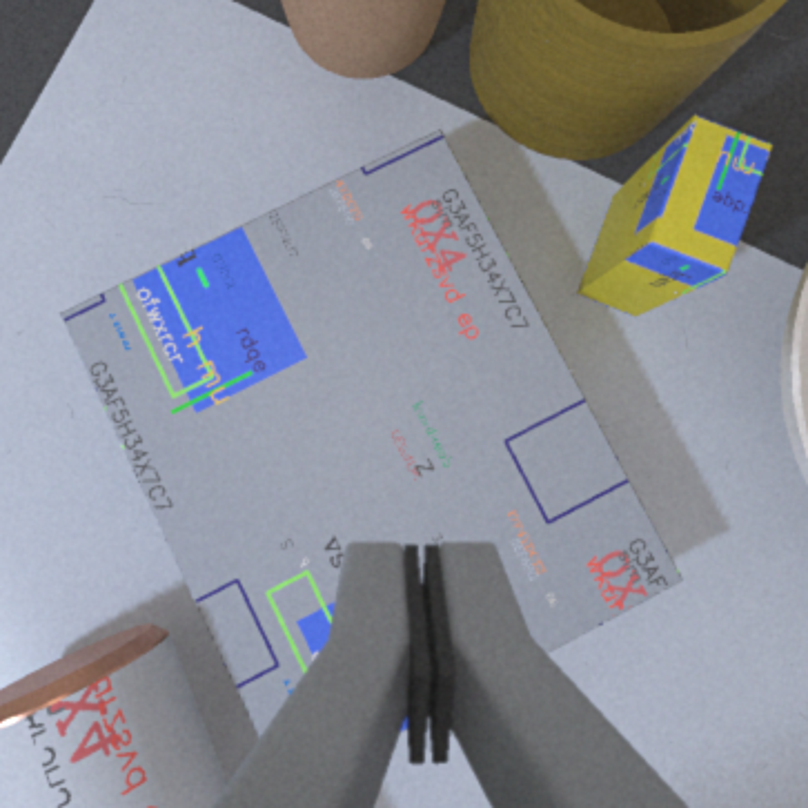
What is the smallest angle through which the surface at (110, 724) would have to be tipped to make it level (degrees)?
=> 35
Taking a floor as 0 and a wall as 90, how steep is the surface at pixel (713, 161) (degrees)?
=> 0
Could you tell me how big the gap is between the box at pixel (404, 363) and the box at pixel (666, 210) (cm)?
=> 2.4
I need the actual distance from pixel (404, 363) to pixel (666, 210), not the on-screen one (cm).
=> 9.4
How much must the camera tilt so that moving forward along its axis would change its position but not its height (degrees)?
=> 86
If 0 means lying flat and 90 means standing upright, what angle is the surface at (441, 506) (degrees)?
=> 0
